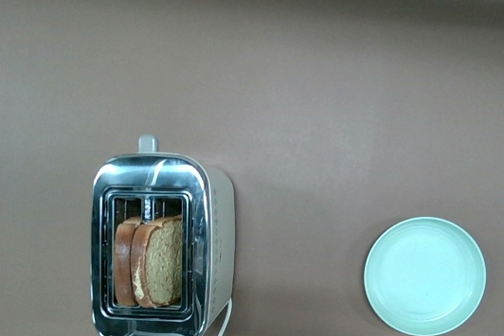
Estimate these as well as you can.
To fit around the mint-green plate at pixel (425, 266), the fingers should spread 20.0 centimetres.
